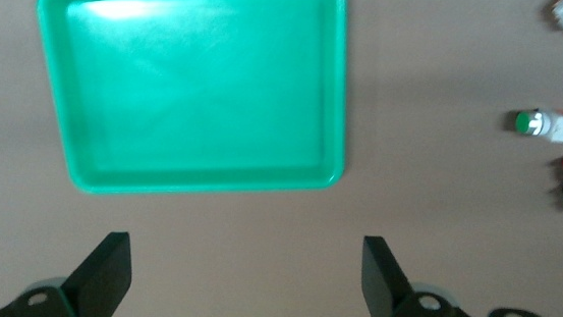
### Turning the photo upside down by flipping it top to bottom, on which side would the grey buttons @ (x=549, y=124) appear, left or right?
right

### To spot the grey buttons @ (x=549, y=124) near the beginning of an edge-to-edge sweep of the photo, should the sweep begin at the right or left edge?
right

